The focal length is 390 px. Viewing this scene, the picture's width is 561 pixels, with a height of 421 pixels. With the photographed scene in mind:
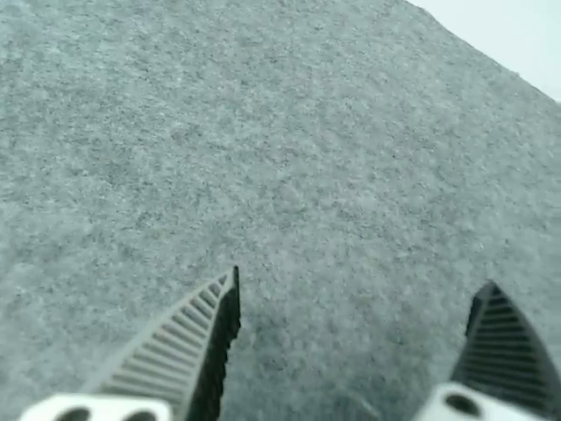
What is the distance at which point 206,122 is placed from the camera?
22.3 centimetres

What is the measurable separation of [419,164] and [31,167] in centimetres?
22.0

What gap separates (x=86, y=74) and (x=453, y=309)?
23.5 cm

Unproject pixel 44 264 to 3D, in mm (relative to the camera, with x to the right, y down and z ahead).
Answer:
(-96, 21, 162)

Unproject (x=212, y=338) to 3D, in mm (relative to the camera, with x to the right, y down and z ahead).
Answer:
(-15, 28, 89)

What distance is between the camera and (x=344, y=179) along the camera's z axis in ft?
0.765

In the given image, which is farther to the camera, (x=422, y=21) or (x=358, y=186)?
(x=422, y=21)

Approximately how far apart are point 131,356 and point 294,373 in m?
0.105

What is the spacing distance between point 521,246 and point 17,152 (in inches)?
11.38

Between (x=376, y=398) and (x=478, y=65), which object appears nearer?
(x=376, y=398)

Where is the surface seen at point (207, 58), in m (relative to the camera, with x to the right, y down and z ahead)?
(-0.045, -0.097, 0.249)

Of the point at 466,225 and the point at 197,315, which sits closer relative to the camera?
the point at 197,315

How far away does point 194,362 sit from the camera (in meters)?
0.081

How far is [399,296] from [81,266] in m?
0.152

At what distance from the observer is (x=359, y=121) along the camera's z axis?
26.2 cm

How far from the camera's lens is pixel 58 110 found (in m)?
0.199

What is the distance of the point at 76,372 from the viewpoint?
0.148 metres

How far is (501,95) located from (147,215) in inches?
12.07

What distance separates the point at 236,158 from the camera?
217mm

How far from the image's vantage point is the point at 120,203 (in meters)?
0.185

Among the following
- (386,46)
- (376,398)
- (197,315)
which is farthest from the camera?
(386,46)

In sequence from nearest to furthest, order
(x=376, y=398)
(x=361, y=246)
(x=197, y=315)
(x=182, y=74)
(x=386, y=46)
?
1. (x=197, y=315)
2. (x=376, y=398)
3. (x=361, y=246)
4. (x=182, y=74)
5. (x=386, y=46)

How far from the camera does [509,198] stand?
27.2 cm
